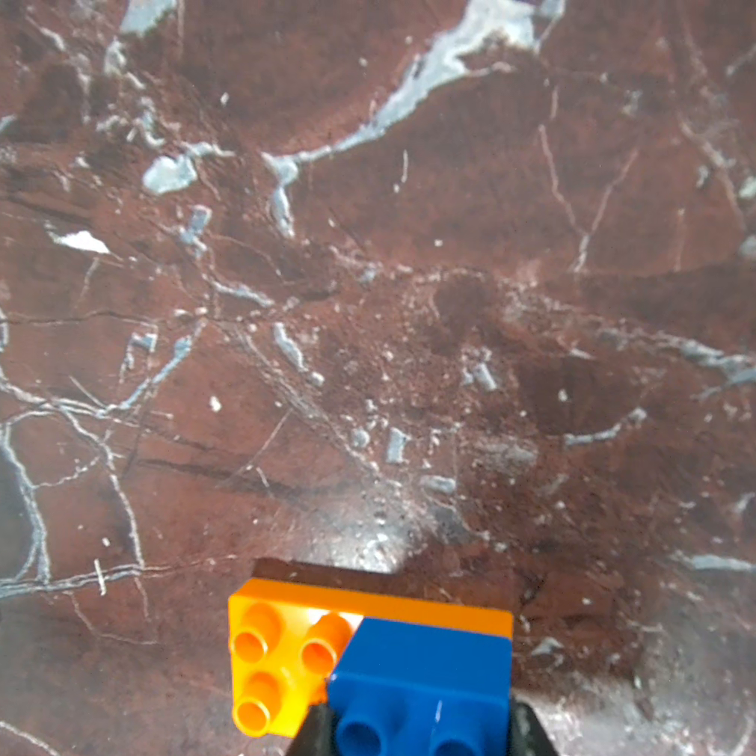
To find the orange brick at column 291, row 624 in the image after spotting the blue lego brick at column 421, row 680, should I look right or left? Answer: left
In a mirrored, selfie-style preview of this shot, which way from the orange brick at column 291, row 624 is the blue lego brick at column 421, row 680: right or left? Answer: left
